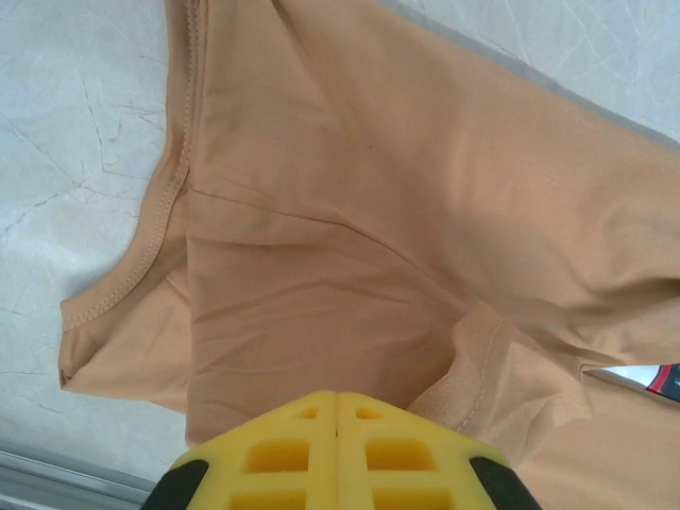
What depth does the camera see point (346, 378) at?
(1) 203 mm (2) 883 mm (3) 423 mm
1
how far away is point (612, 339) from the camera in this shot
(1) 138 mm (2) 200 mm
2
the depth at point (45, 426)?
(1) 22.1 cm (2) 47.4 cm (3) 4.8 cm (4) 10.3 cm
1
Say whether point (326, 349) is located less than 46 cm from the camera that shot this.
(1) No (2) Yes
2
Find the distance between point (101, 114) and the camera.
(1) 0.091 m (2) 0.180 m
2
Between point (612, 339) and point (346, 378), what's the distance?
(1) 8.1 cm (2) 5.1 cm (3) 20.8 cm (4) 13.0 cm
4
